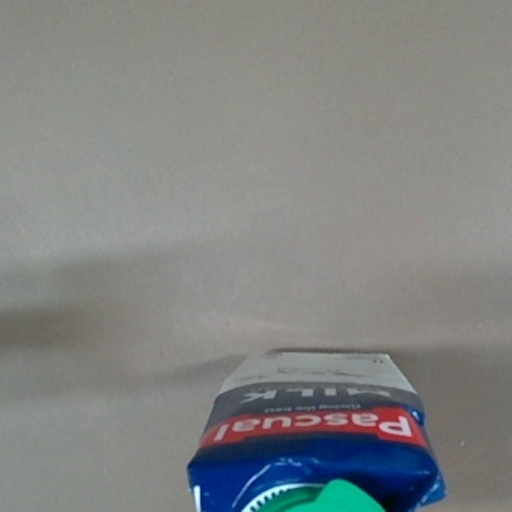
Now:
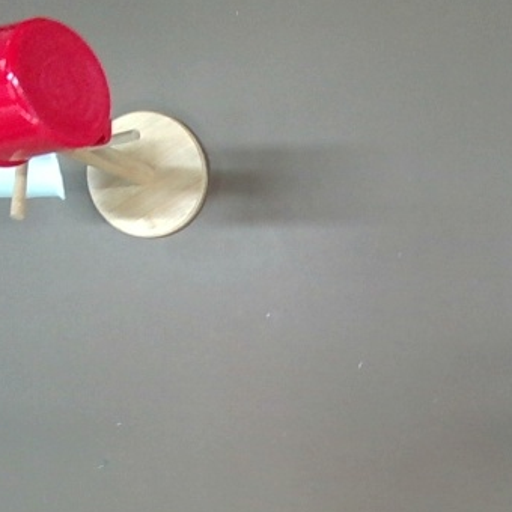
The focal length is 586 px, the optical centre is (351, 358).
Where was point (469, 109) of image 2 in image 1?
[415, 155]
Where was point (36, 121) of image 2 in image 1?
out of view
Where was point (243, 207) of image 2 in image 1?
[40, 370]
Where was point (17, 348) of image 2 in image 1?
out of view
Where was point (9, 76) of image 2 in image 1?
out of view
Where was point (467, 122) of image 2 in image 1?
[416, 178]
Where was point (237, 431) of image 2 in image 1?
out of view
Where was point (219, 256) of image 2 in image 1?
[12, 461]
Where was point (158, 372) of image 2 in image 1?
out of view
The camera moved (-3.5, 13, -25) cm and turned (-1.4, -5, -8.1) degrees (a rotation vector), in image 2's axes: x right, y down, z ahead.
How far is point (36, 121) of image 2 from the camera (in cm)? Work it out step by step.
In image 1: out of view, so can't triangulate
Depth ≈ 29.8 cm
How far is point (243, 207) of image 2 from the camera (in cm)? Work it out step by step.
In image 1: (40, 370)
Lens distortion: small
With the camera's turn undone = (40, 370) rotated by (1.4, 5, 8.1) degrees = (105, 317)
Parallax in x = 105 - 243 = -138 px
Pixels from centre = 105 - 351 = -246 px
Depth = (focal length * move right - pixels from centre * move ahead) / parallax = (586 * (-3.5) - (-246) * (-25)) / (-138) = (-2051 - 6150) / (-138) = -8201 / (-138) = 59.4 cm
